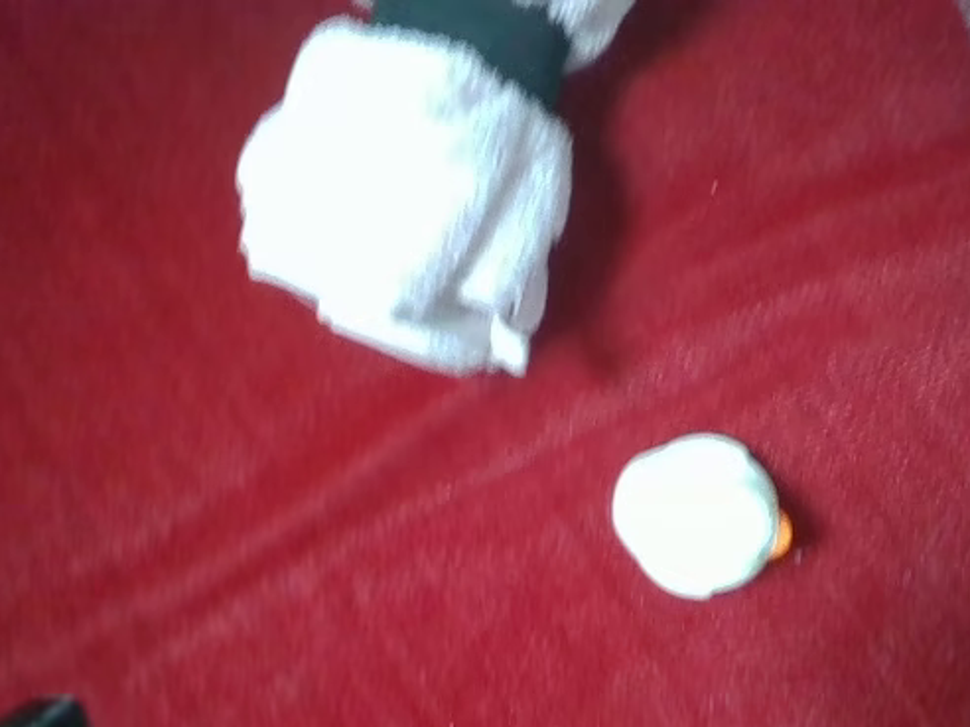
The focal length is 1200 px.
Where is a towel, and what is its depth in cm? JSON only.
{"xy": [407, 168], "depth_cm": 32.2}
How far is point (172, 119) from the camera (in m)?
0.418
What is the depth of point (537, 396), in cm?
39.5
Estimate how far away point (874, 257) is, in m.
0.384
